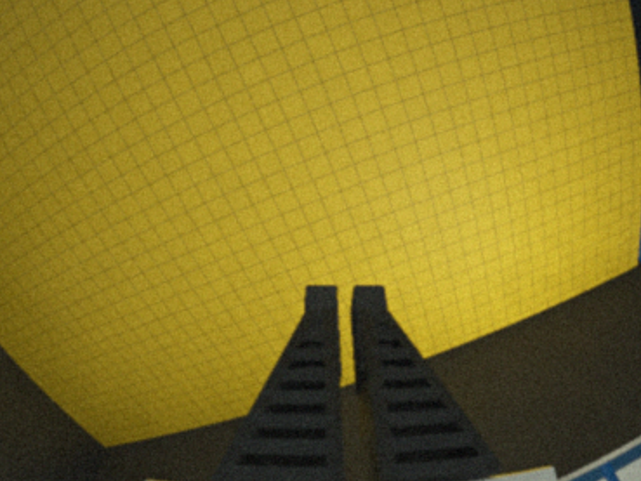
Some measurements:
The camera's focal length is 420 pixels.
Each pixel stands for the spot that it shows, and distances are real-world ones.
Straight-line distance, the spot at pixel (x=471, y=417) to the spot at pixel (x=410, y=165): 12.3 inches.
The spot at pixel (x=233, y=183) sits 16.7 inches from the camera.
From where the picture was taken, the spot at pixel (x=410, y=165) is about 16.9 inches away.
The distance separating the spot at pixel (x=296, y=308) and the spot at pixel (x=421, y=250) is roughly 6.6 inches.
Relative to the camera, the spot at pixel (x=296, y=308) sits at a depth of 20.0 inches.
